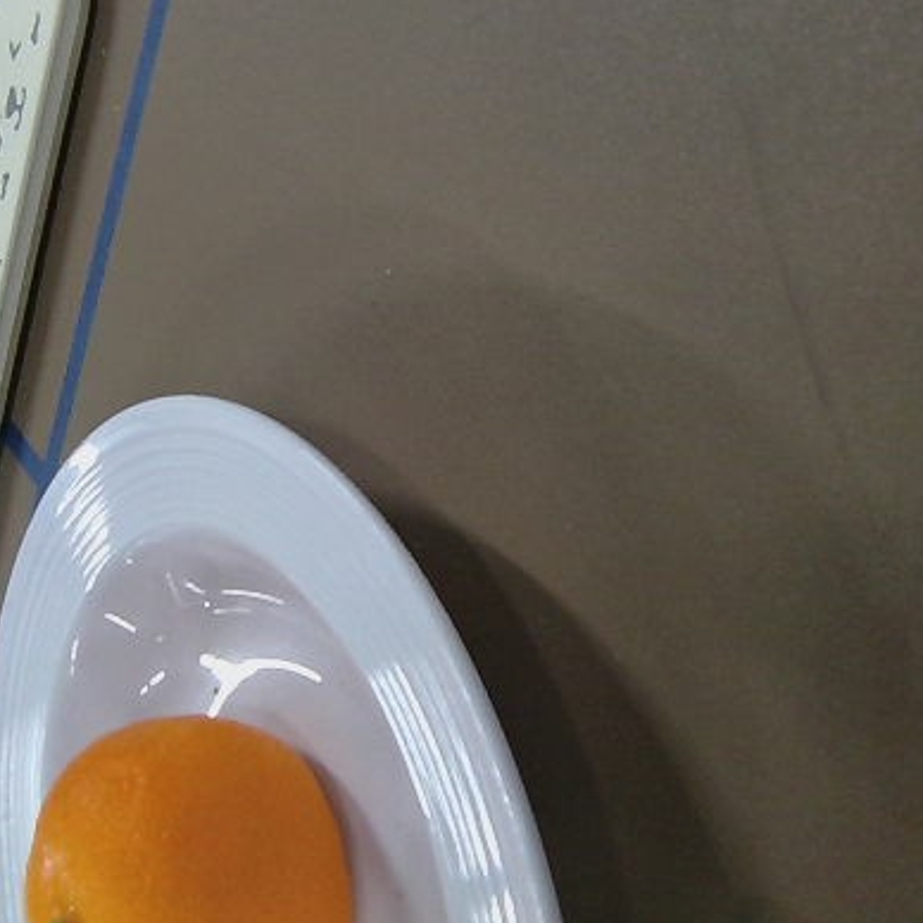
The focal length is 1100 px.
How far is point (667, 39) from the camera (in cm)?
18.6
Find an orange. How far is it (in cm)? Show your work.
Pixel: (186, 845)
Endpoints: (34, 843), (341, 843)
Size in the image = 341 − 34 = 307 px
Real size ≈ 5.9 cm
Depth = focal length × real size ÷ size in the image = 1100 × 5.9 ÷ 307 = 21.1 cm
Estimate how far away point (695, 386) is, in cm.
18.0
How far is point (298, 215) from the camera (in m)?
0.27
